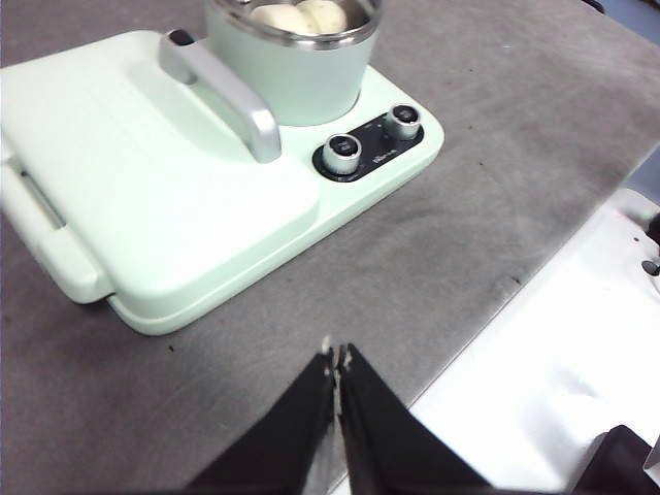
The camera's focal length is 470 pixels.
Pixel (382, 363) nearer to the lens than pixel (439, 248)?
Yes

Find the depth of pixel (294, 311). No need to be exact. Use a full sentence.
Pixel (294, 311) sits 400 mm from the camera.

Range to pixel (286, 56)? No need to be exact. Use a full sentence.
Looking through the camera, pixel (286, 56) is about 382 mm away.

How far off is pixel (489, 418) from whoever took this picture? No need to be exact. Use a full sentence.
In camera coordinates, pixel (489, 418) has a depth of 378 mm.

